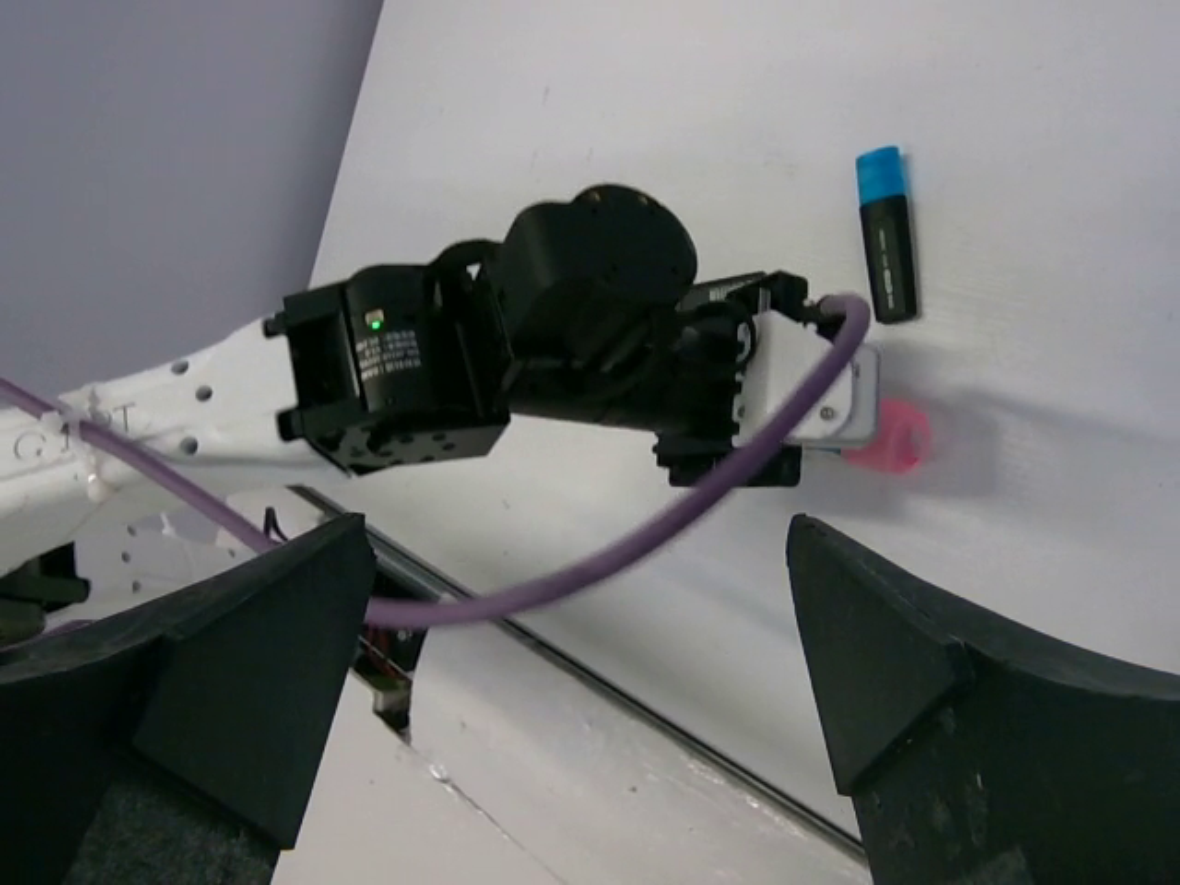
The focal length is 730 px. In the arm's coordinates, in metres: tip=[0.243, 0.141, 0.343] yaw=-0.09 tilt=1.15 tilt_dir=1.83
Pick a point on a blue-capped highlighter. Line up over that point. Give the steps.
Blue-capped highlighter: pixel (885, 229)
Where the gripper would land: (945, 545)
Offset right in the picture ≈ -0.017 m
Offset up in the picture ≈ 0.185 m
Picture right, in the arm's axes = (cos(yaw), sin(yaw)) = (cos(-0.09), sin(-0.09)) = (0.996, -0.090)
Picture up, in the arm's axes = (-sin(yaw), cos(yaw)) = (0.090, 0.996)
Move = offset right * picture right + offset up * picture up = -0.017 * (0.996, -0.090) + 0.185 * (0.090, 0.996) = (0.000, 0.186) m
New position = tip + move = (0.243, 0.141) + (0.000, 0.186) = (0.243, 0.327) m
Distance to move = sqrt(0.000^2 + 0.186^2) = 0.186 m
Lined up to begin with (within 0.02 m)? 0.186 >= 0.02, so no
